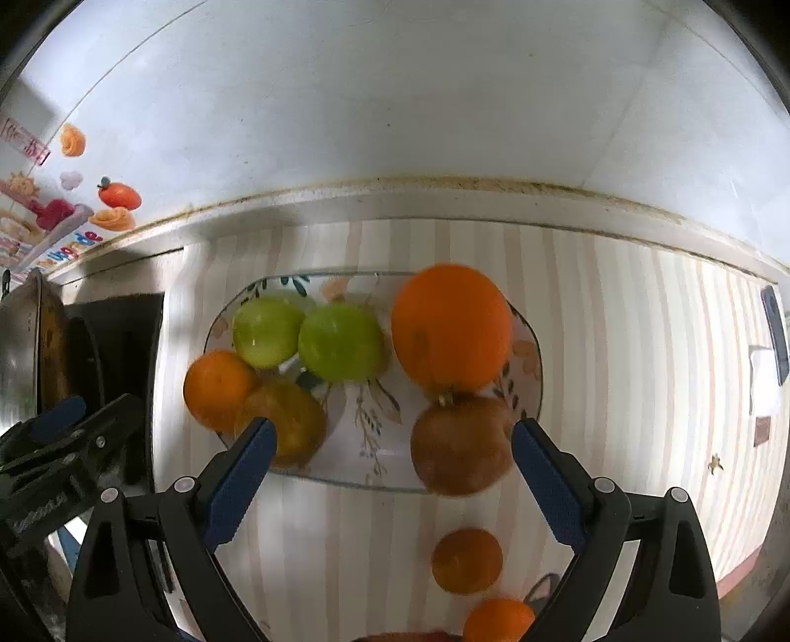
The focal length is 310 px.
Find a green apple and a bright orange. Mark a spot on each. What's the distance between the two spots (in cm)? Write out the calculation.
Green apple: pixel (341, 340), depth ≈ 19.2 cm
Bright orange: pixel (467, 558), depth ≈ 16.2 cm
Gap across the image ≈ 17.1 cm
Depth gap = 19.2 − 16.2 = 3.0 cm
Straight-line distance = √(gap across the image² + depth gap²) = √(17.1² + 3.0²) = 17.4 cm
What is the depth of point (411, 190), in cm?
22.3
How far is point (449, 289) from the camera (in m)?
0.165
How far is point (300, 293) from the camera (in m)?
0.239
